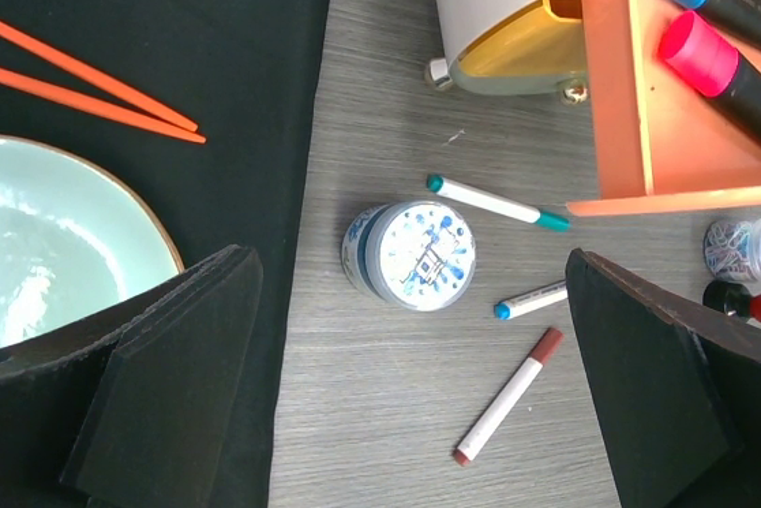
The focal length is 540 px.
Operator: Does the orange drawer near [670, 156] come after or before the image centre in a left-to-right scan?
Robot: after
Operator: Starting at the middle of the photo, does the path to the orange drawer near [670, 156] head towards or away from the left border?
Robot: away from
